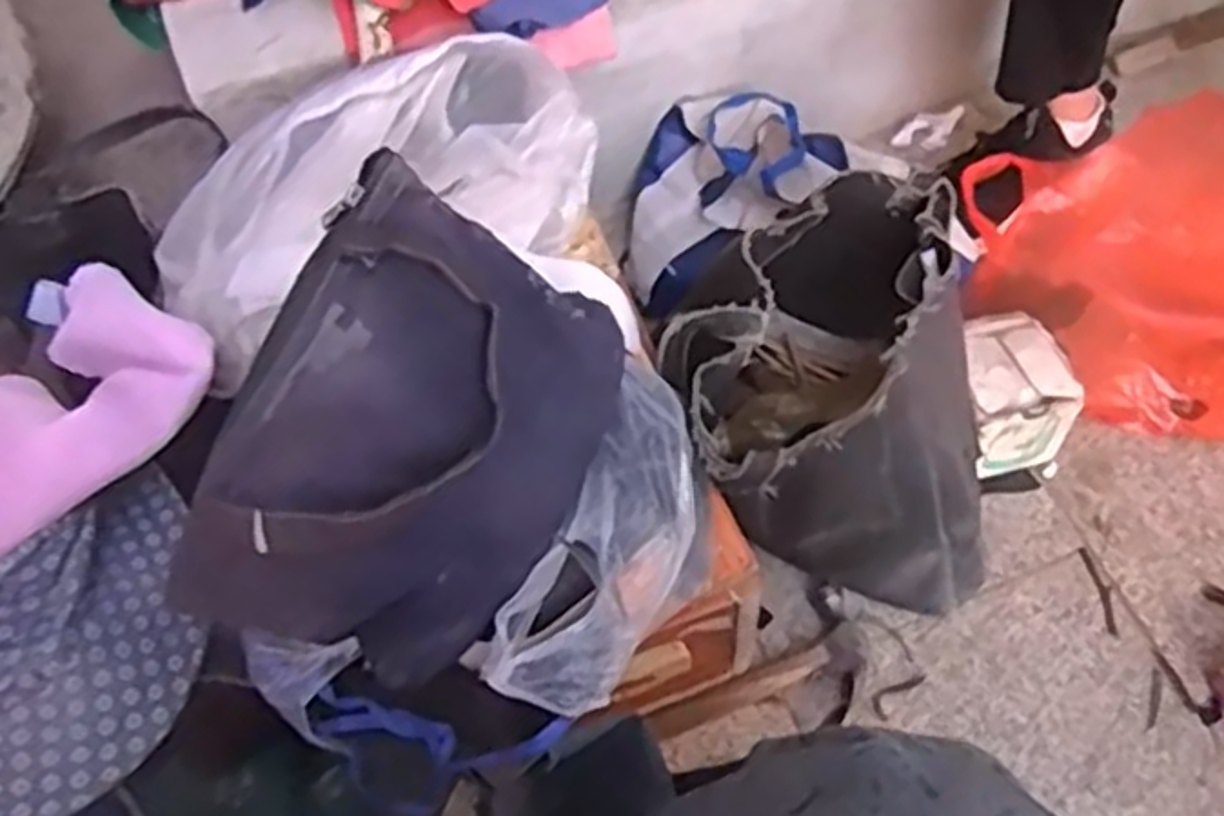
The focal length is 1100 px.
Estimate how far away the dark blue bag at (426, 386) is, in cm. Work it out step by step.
Edge pixels: (416, 173), (187, 612)
Physical size ~ 27.3 cm
Size in pixels = sqrt((416 - 187)**2 + (612 - 173)**2) = 495 px
Depth = focal length * physical size / size in pixels = 1100 * 27.3 / 495 = 60.7 cm
